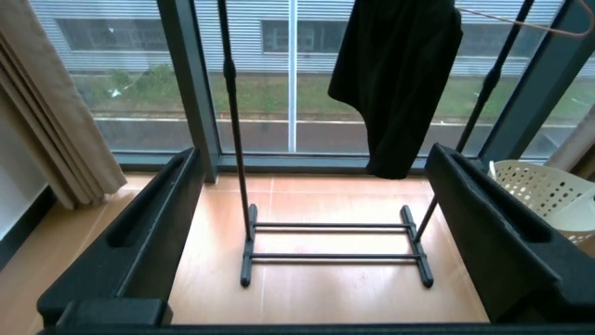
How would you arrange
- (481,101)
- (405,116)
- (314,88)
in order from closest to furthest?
(405,116) → (481,101) → (314,88)

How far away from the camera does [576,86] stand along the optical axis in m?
1.405

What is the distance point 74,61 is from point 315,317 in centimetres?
156.1

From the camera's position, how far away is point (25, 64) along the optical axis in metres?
1.136

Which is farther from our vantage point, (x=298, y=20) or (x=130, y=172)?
(x=130, y=172)

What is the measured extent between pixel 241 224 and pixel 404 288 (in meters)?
0.791

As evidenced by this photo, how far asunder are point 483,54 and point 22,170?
2.234 m

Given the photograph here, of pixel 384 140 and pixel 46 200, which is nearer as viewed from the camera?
pixel 384 140

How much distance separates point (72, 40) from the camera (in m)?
1.337

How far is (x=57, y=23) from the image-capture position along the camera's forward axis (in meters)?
1.290

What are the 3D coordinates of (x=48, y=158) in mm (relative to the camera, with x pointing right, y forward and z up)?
(-1142, 1395, 42)

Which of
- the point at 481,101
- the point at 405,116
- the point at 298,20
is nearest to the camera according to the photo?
the point at 405,116

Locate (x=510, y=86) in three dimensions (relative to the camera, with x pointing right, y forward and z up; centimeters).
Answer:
(105.8, 146.5, 39.9)

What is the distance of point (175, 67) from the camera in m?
1.225

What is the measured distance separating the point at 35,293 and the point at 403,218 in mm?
1627

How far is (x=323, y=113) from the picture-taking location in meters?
1.591

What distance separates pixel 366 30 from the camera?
2.653 feet

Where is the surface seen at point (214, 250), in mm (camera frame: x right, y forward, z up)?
(-365, 1376, -378)

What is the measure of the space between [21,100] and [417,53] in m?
1.445

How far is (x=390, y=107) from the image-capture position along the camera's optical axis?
2.569 ft

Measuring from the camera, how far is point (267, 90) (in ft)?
4.920

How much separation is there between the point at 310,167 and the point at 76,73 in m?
1.252

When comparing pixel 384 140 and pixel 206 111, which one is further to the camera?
pixel 206 111
